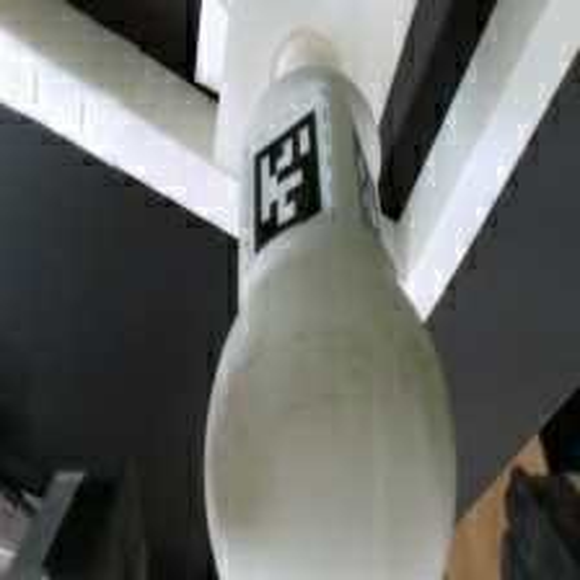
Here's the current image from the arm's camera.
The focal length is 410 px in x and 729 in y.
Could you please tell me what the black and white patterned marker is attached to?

It is on the narrower upper part of the pale, rounded object.

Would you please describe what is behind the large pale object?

White bars and dark grey panels

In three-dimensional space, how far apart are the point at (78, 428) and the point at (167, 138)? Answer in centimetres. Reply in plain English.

Somewhere around 21.0 centimeters.

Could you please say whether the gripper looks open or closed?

It looks open.

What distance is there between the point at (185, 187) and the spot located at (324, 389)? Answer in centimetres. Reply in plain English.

The distance is about 13.6 centimeters.

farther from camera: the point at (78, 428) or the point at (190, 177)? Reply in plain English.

It would be the point at (78, 428).

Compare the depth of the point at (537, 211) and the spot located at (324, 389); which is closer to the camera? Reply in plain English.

Should be the spot located at (324, 389).

